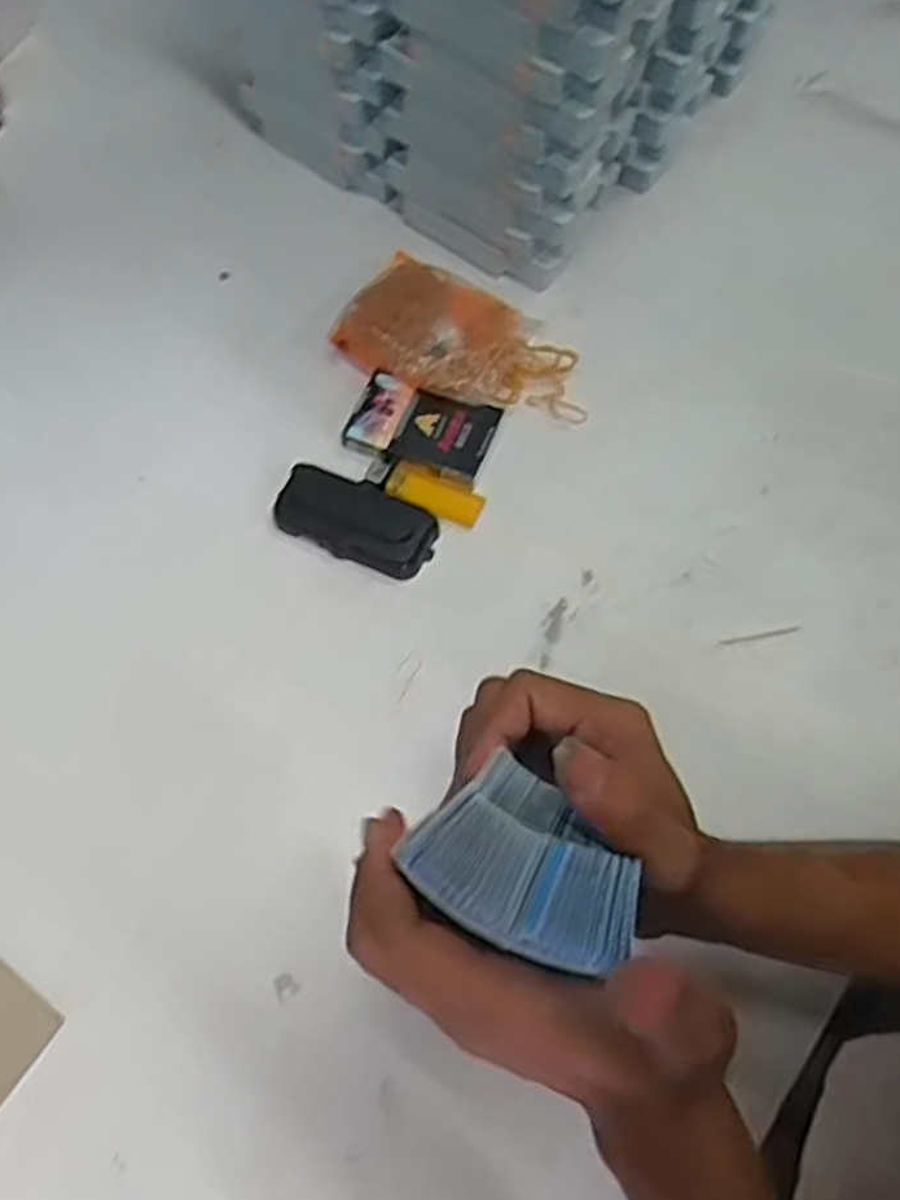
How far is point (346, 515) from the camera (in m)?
0.588
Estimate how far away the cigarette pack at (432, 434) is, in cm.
61.8
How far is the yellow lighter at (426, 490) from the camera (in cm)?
60.3
